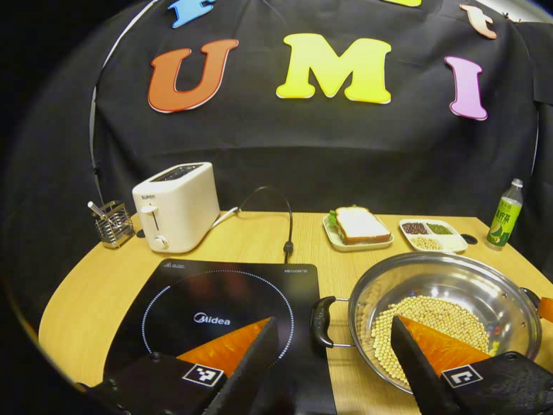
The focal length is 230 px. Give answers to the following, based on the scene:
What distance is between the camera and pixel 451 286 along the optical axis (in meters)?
0.23

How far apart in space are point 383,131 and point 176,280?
0.65m

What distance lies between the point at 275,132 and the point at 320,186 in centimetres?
22.8

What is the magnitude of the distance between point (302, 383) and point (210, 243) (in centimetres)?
37.0

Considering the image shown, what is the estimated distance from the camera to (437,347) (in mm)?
72

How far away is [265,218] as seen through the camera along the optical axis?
0.58 m

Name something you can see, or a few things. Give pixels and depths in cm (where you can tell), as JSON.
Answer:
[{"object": "toaster", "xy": [175, 206], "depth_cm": 39.1}, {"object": "divided dish", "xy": [433, 234], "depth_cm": 40.5}, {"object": "pot", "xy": [499, 300], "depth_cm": 17.0}, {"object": "cooktop", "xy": [222, 321], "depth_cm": 22.2}, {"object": "table", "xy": [123, 289]}, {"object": "sandwich plate", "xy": [356, 228], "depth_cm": 43.7}]

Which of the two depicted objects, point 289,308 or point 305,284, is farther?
point 305,284

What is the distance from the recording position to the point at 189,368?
0.228ft

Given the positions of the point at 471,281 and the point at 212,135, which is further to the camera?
the point at 212,135

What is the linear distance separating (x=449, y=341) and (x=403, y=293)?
198 millimetres

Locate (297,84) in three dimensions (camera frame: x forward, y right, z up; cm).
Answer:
(57.9, 3.3, 41.0)

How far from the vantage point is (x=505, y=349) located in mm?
105

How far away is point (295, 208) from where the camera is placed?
70.2cm

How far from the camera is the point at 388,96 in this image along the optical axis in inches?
21.47

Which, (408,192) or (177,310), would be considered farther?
(408,192)

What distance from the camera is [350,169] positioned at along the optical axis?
64.2 cm

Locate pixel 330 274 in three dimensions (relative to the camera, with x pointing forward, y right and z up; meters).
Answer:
(0.350, 0.086, -0.125)
